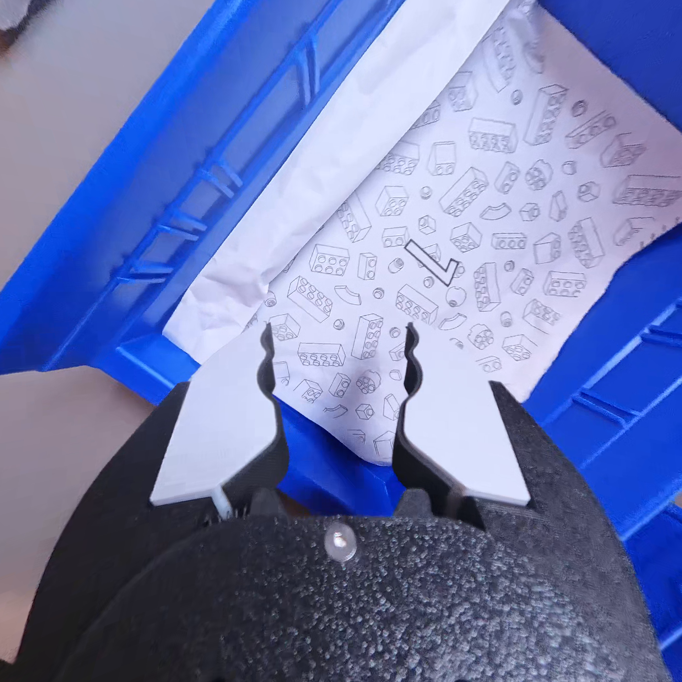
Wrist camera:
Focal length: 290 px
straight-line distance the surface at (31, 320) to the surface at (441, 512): 0.12 metres
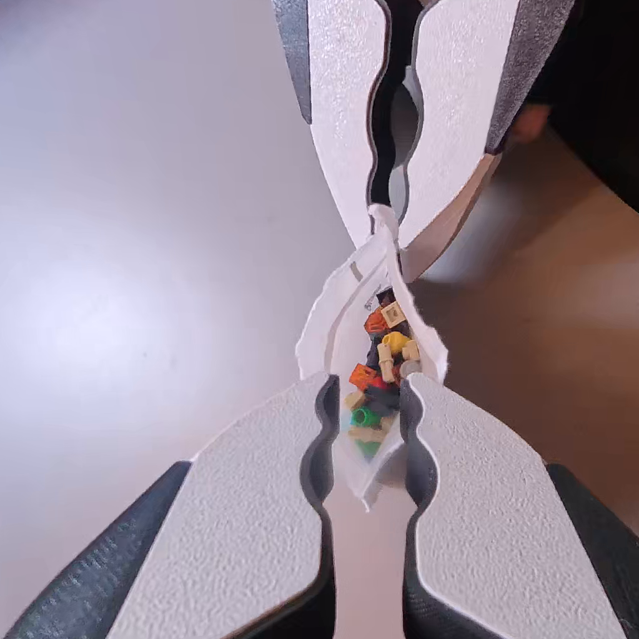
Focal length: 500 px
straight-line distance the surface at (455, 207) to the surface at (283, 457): 0.11 metres
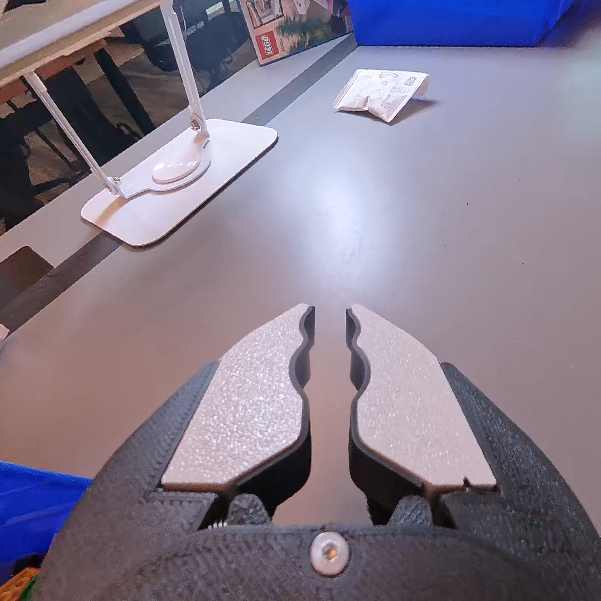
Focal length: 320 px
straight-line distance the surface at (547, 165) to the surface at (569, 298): 0.14 metres
